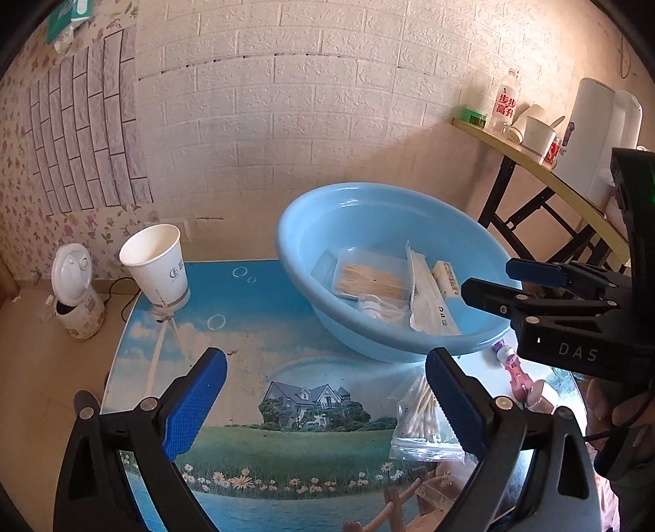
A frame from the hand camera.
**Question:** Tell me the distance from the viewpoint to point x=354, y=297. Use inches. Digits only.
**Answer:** 11.2

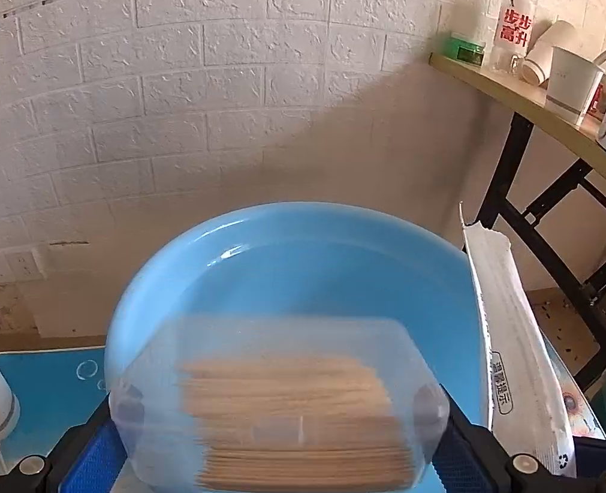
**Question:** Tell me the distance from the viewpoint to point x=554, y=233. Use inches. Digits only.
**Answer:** 22.5

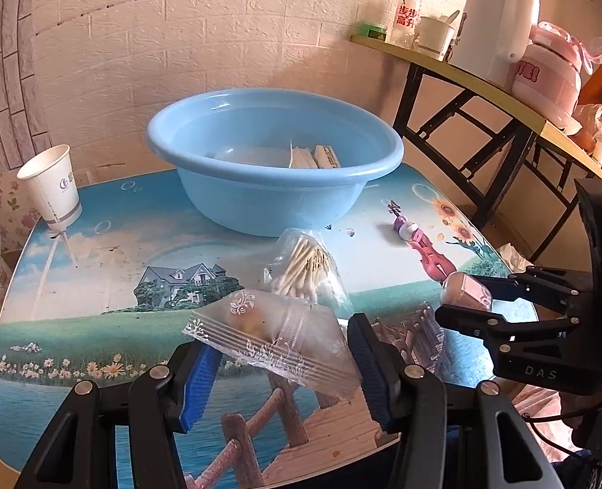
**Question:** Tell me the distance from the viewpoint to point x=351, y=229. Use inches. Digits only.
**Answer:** 11.3

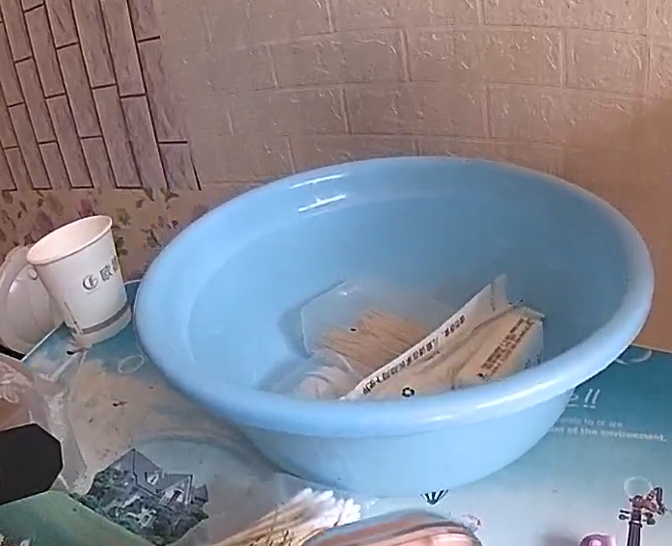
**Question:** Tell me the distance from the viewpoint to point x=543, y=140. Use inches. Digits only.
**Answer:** 27.7

